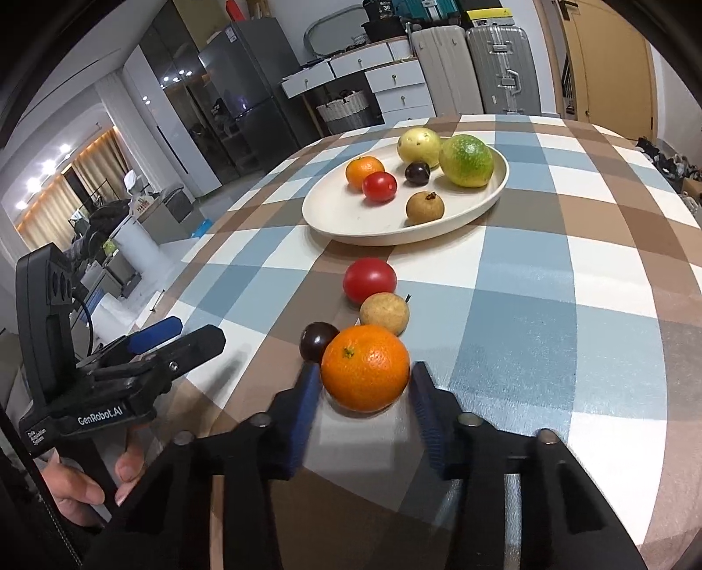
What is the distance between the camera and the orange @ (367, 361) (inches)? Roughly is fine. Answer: 4 inches
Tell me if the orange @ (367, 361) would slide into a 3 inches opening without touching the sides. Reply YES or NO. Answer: YES
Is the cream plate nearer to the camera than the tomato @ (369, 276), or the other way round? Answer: The tomato
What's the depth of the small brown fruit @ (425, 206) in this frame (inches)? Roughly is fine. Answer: 7 inches
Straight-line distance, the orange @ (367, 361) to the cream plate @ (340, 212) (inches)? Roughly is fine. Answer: 7 inches
